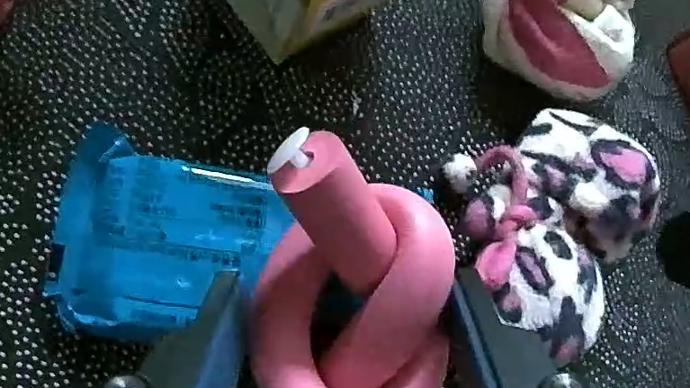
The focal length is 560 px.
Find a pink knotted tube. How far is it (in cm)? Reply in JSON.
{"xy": [381, 238], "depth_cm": 11.0}
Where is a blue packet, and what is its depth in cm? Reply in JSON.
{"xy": [147, 230], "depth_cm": 12.8}
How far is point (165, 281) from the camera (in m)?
0.125
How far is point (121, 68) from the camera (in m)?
0.159
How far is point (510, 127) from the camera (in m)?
0.197
